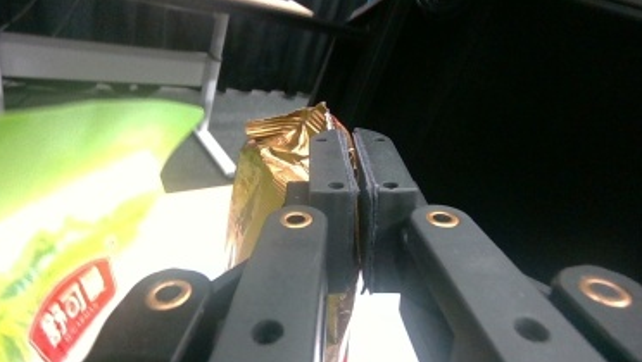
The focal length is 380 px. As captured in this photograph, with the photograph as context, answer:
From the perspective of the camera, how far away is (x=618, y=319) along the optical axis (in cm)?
5.3

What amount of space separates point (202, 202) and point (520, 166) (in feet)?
2.67

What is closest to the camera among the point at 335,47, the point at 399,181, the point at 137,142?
the point at 399,181

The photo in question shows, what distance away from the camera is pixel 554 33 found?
821mm

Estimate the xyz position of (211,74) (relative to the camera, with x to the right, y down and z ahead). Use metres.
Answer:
(-0.483, -0.469, 1.643)

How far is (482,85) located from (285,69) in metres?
1.70

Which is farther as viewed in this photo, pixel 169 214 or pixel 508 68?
pixel 508 68

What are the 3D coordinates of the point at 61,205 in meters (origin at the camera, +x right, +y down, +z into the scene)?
(-0.081, 0.008, 0.116)

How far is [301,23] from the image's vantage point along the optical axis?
1.12 metres

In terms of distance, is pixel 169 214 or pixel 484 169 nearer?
pixel 169 214

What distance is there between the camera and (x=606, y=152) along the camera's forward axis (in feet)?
2.60

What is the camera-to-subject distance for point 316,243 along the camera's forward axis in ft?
0.23

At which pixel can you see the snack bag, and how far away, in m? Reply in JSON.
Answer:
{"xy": [59, 224], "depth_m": 0.114}

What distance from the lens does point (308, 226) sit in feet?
0.24

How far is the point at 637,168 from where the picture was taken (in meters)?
0.76

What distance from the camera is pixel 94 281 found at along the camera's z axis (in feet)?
0.41

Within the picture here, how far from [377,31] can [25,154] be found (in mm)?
1155

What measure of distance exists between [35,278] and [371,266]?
91mm
